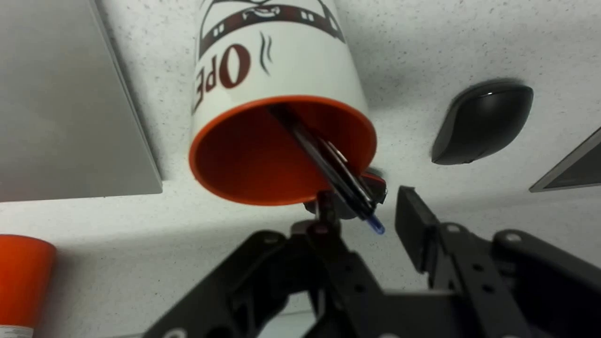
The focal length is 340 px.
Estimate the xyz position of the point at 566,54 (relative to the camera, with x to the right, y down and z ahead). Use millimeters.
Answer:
(191, -84, 249)

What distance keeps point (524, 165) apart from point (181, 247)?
1.428 feet

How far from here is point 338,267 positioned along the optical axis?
0.097 meters

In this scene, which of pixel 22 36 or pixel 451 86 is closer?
pixel 22 36

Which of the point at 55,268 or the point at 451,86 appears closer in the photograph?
the point at 451,86

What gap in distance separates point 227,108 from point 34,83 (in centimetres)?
15.1

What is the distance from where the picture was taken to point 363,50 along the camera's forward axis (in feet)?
0.735

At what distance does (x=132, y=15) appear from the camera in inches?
7.31

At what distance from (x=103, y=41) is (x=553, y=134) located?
388 millimetres

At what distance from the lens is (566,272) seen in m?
0.101

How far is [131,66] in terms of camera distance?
0.699ft

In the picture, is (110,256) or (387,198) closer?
(387,198)

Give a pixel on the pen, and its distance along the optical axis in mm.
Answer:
(323,162), 169 mm

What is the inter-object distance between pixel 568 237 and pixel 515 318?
52.0cm

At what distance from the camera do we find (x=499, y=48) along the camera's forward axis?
236 millimetres

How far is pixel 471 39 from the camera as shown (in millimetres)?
227

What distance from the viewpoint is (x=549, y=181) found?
0.425 meters

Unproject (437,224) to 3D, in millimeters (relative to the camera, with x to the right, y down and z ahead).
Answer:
(53, 21, 134)
